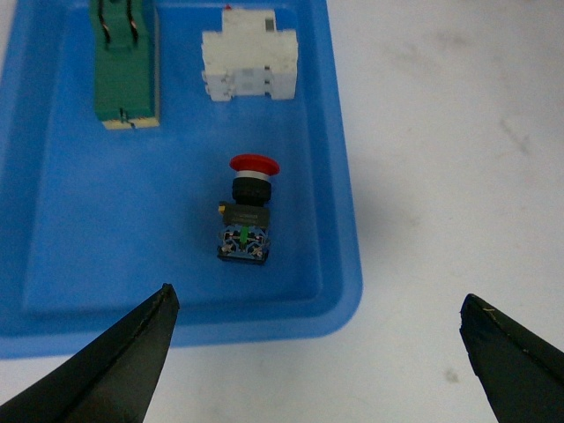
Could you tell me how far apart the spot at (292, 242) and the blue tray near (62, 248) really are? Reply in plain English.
Measured point to point, the spot at (292, 242) and the blue tray near (62, 248) are 17.0cm apart.
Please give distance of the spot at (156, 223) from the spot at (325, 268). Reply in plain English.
Between the spot at (156, 223) and the spot at (325, 268), the distance is 13.1cm.
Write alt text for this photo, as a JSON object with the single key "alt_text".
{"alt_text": "A blue tray on a pale surface, holding a small black part with a red top, a white block-like part and a green part, with dark gripper fingers at the lower edges."}
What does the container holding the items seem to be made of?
It seems to be made of plastic.
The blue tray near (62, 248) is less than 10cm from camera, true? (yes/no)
No.
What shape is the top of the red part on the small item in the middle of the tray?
It is rounded, like a button or a small dome.
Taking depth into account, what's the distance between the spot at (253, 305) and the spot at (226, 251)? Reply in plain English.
The Euclidean distance from the spot at (253, 305) to the spot at (226, 251) measures 4.4cm.
